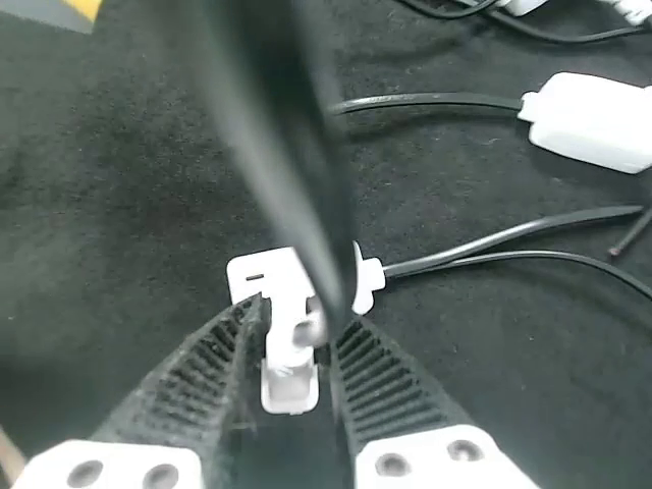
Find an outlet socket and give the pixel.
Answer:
[267, 278]

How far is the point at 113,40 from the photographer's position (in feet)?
0.685

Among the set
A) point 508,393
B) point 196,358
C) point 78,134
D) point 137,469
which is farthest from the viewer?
point 78,134

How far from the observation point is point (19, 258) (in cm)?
18.1

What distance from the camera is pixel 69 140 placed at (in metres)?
0.195

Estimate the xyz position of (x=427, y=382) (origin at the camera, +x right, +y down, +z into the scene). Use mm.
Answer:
(21, 29, 93)

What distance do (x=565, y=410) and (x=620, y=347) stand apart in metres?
0.033

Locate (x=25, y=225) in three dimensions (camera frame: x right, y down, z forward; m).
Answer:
(-0.117, -0.005, 0.185)

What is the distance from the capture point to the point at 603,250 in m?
0.189

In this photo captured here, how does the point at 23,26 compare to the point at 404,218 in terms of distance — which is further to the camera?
the point at 23,26

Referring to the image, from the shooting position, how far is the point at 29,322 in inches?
6.89

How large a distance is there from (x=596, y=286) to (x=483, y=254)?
4.6 cm

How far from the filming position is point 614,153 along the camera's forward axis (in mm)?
187

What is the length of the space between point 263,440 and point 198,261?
71 millimetres

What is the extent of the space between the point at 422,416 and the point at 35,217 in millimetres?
171

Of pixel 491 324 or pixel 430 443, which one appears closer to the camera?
pixel 430 443

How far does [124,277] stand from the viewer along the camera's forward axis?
0.593ft

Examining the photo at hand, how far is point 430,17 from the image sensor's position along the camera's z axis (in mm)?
216
